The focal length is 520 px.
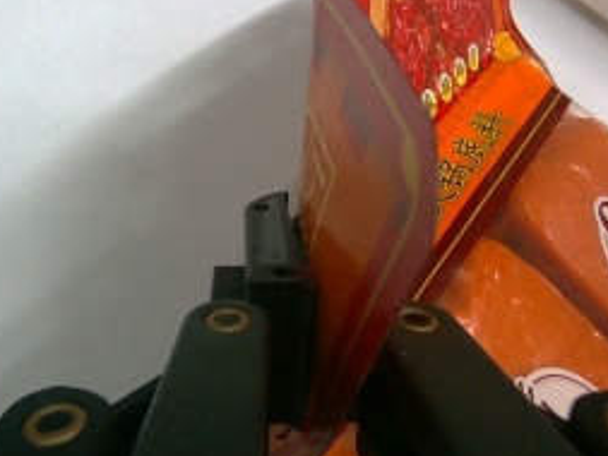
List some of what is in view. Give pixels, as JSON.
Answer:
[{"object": "header card", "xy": [371, 174]}]

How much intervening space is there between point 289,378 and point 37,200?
80 mm

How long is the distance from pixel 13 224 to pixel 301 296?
0.078 metres

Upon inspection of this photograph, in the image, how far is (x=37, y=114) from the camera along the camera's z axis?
0.132m

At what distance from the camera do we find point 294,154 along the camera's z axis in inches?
6.19

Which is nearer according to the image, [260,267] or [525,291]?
[260,267]

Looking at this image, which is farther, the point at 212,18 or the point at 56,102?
the point at 212,18

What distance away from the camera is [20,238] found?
4.55 inches

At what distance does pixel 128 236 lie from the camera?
0.414 feet

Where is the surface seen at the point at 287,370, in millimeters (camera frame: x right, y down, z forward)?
(-3, 22, 82)

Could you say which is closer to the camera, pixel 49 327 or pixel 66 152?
pixel 49 327

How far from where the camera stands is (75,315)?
0.113 meters

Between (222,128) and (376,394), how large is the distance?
100 millimetres

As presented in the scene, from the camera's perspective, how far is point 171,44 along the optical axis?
16.0 centimetres

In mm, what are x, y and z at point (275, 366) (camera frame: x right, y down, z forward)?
(-5, 22, 81)

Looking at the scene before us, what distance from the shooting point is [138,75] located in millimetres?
150

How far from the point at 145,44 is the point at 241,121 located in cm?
3.9

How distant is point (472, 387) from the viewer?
6.4cm
